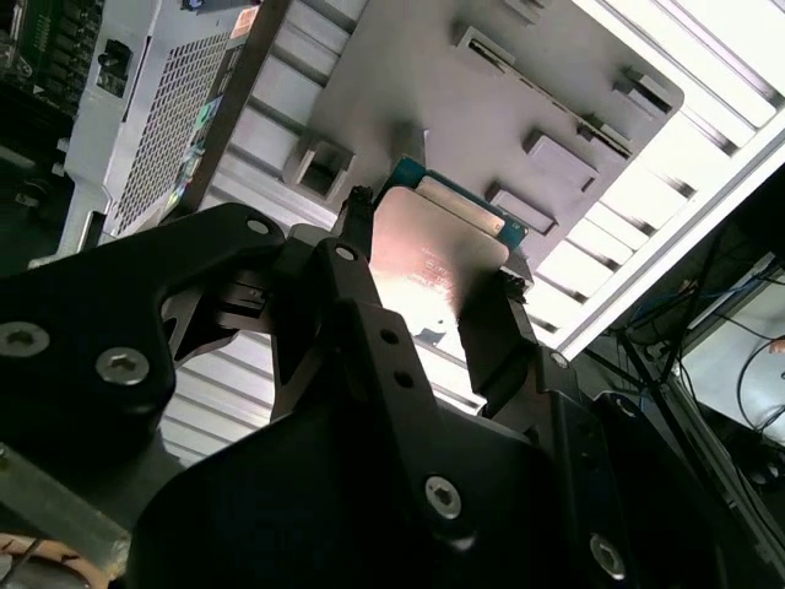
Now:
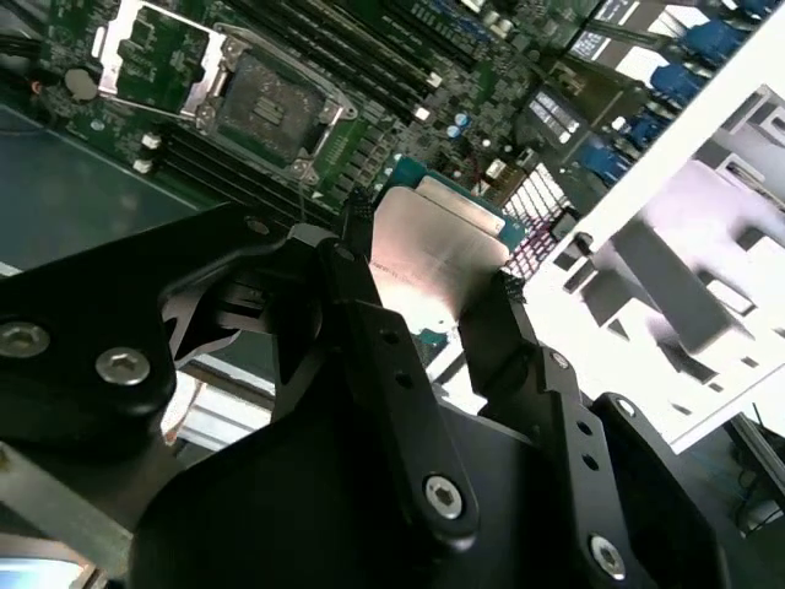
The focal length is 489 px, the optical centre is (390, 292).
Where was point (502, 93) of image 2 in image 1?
out of view
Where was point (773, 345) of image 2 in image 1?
[596, 275]
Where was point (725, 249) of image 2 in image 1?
[511, 155]
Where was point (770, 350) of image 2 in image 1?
[595, 281]
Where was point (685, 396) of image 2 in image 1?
hidden
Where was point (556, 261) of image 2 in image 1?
[100, 83]
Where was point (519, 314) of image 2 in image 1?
on the gripper
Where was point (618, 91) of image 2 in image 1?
out of view
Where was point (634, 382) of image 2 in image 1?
hidden
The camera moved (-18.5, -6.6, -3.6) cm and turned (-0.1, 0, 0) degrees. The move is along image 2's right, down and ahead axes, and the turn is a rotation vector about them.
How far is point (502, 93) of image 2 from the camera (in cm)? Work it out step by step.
Same point in image 1: out of view, so can't triangulate
Estimated depth ≈ 32.2 cm
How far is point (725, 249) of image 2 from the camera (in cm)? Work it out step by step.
Same point in image 1: (511, 155)
Lens distortion: small
Corrected for the turn = (511, 155) rotated by (0.1, 0, 0) degrees = (511, 154)
Disparity in x = 511 - 725 = -214 px
Pixels from centre = 511 - 390 = 121 px
Depth = (focal length × move right - pixels from centre × move ahead) / disparity = (489 × (-18.5) - 121 × (-3.6)) / (-214) = (-9046.5 - (-435.6)) / (-214) = -8610.9 / (-214) = 40.2 cm
